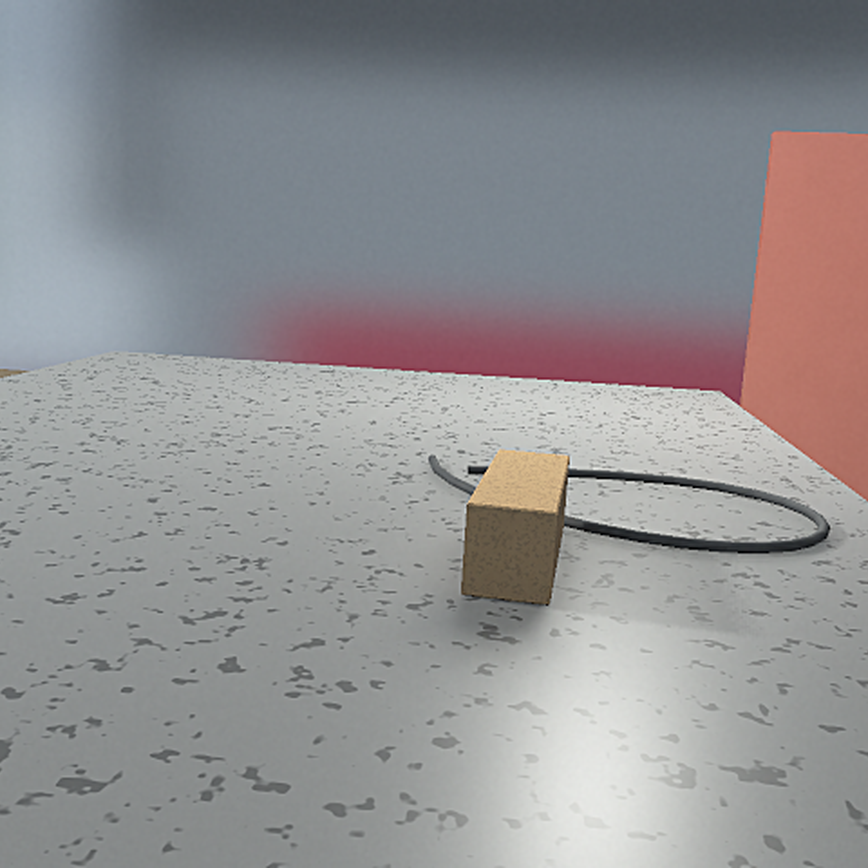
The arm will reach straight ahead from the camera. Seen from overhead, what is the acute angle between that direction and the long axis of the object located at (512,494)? about 9°
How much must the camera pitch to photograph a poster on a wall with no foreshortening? about 11°
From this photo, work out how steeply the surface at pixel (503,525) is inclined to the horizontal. about 90°
